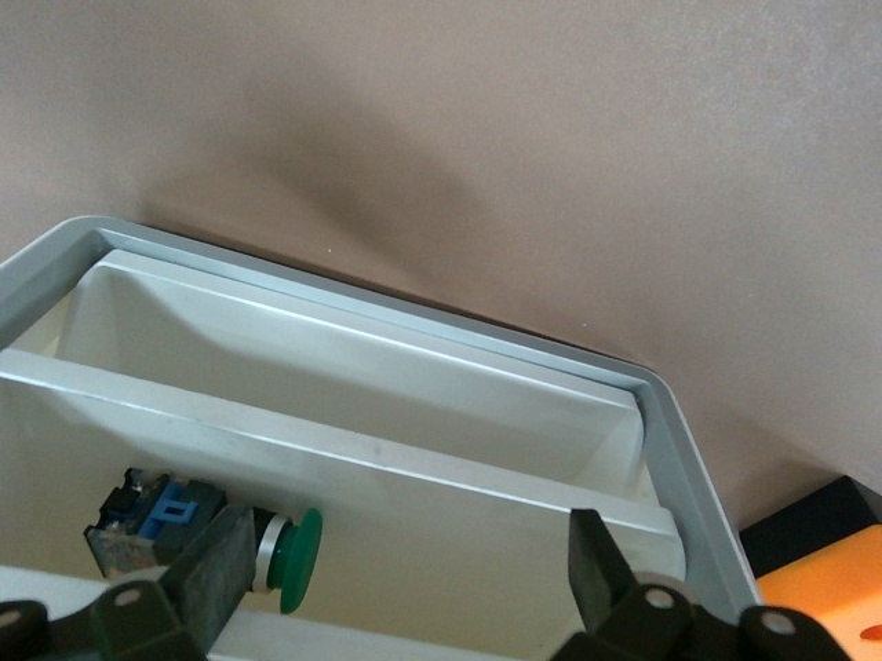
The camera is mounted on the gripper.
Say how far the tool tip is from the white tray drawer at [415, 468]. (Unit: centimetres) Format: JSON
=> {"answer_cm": 3.0}
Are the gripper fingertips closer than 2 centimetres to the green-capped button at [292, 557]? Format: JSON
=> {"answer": false}
